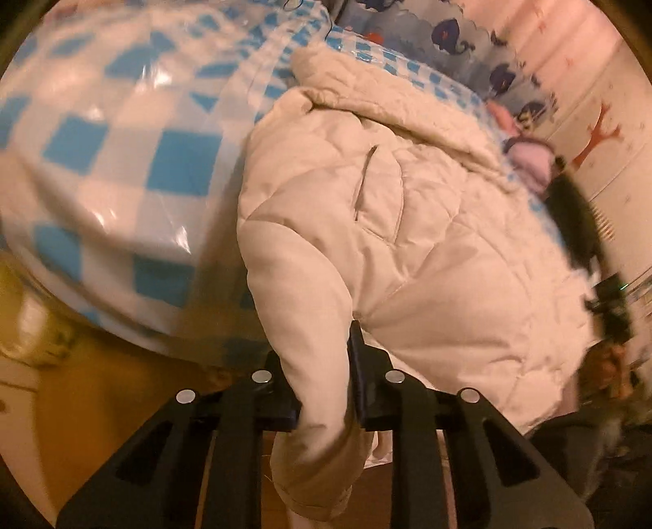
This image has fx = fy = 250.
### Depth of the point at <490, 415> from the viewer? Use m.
0.050

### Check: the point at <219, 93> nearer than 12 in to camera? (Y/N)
Y.

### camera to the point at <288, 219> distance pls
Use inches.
4.6

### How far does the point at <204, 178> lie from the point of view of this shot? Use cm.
16.3

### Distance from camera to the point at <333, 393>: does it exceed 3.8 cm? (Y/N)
Y.

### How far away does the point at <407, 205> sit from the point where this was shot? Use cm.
16.9

